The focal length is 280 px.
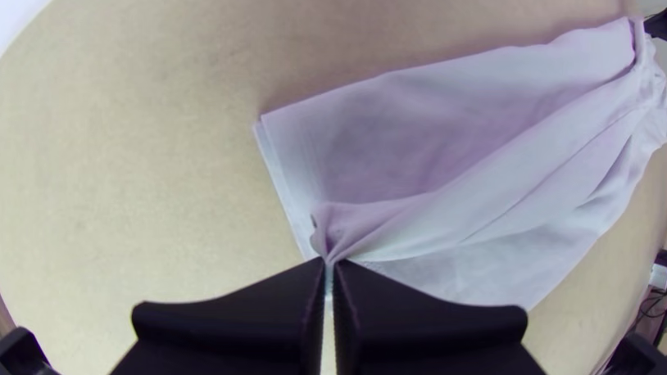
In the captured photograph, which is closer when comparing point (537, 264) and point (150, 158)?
point (150, 158)

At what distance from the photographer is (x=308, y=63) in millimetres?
140

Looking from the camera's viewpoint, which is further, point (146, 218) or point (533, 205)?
point (533, 205)

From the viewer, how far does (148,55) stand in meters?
0.124

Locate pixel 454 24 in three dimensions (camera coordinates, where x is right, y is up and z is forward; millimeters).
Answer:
(80, 108, 152)

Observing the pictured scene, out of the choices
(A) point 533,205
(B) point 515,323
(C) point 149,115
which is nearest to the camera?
(B) point 515,323

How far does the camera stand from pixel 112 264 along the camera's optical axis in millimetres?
129

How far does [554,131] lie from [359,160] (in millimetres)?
141

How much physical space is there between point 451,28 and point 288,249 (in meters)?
0.169

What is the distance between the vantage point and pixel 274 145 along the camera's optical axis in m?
0.139

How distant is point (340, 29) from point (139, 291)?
0.640 feet

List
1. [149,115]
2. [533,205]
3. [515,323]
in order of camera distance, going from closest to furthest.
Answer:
1. [515,323]
2. [149,115]
3. [533,205]

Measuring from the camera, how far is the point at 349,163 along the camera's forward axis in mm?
141

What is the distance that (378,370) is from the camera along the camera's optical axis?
0.035m

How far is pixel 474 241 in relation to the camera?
15.6 centimetres

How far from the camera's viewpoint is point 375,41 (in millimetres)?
145

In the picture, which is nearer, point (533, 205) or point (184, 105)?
point (184, 105)

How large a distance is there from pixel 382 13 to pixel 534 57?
0.384 feet

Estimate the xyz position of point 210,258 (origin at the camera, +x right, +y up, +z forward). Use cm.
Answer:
(-6.7, -3.8, 14.0)

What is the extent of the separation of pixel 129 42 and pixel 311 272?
0.165 m

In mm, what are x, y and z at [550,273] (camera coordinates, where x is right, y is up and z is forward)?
(182, -72, 178)

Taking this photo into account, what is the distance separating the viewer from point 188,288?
0.456 feet
